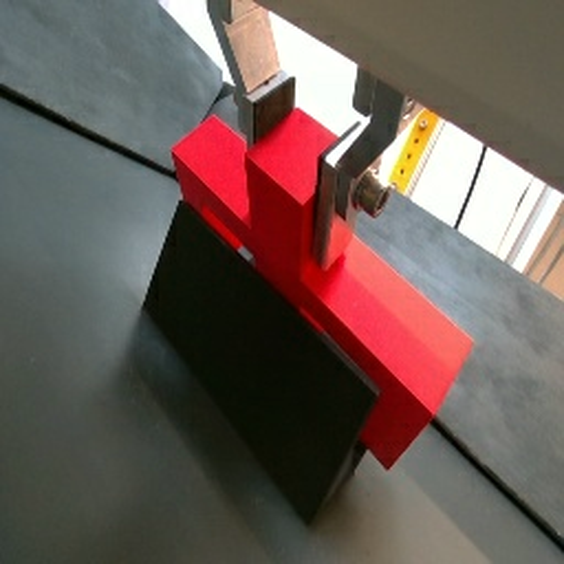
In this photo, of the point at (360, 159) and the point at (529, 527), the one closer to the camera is the point at (360, 159).
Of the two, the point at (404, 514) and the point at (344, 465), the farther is the point at (404, 514).
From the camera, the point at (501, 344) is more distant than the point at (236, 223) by 187 mm.
